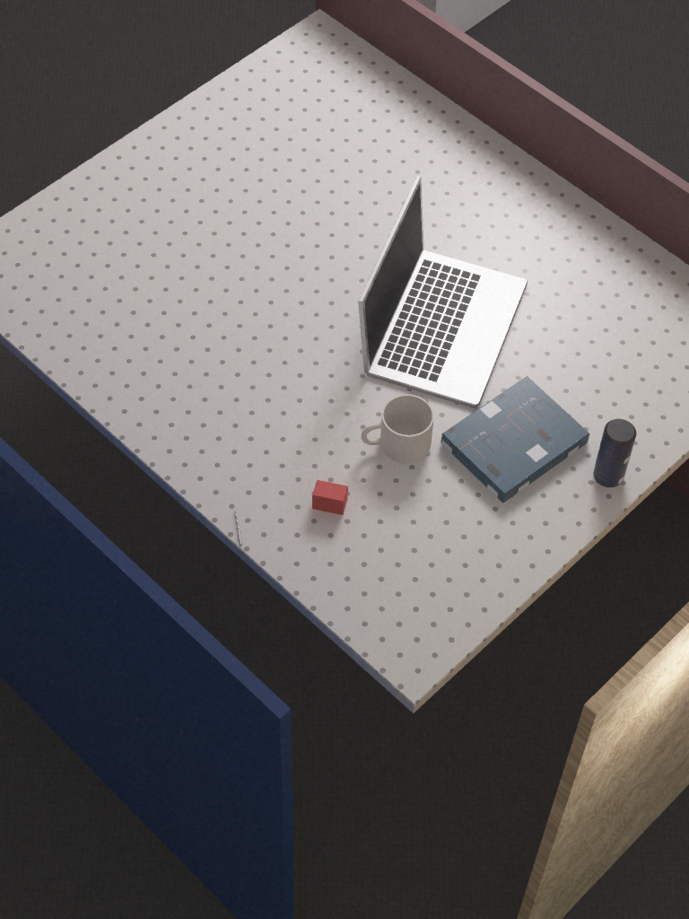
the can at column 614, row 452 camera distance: 2.74 m
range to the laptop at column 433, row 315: 3.02 m
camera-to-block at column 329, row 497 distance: 2.76 m
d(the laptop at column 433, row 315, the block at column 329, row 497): 0.46 m
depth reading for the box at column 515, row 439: 2.85 m
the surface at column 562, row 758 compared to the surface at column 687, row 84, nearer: the surface at column 562, row 758
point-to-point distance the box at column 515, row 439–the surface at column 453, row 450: 0.11 m
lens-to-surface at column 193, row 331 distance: 3.00 m
